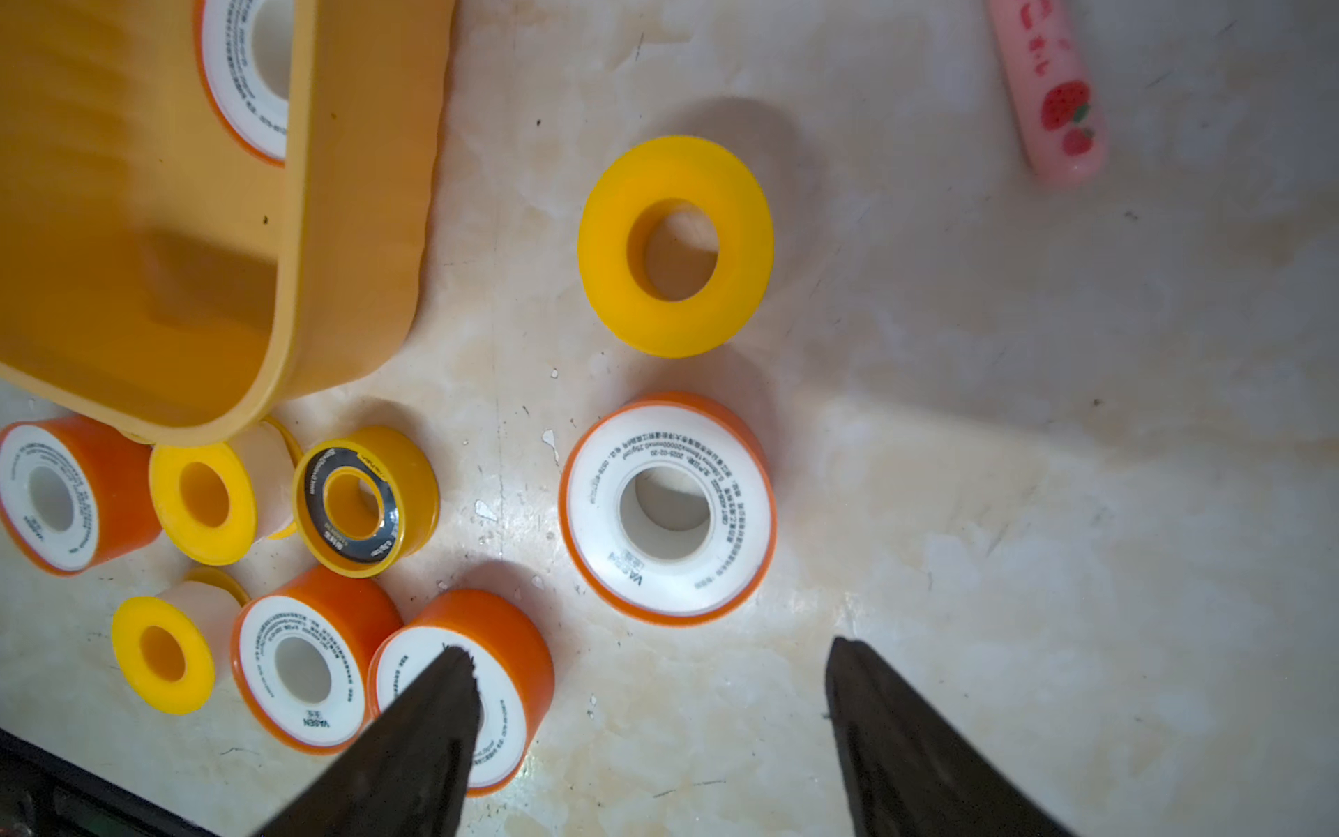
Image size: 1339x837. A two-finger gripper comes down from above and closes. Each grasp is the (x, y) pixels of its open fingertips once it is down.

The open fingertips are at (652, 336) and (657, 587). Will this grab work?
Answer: No

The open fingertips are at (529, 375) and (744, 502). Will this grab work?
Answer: No

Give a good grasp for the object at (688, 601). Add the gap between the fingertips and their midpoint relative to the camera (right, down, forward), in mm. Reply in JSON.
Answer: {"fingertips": [[566, 439], [787, 562]], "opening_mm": 90, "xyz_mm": [7, 32, 171]}

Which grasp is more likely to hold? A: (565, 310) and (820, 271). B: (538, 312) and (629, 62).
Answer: A

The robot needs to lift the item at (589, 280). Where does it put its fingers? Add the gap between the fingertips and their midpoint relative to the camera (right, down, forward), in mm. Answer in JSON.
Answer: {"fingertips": [[625, 369], [747, 130]], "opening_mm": 81, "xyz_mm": [9, -45, 156]}

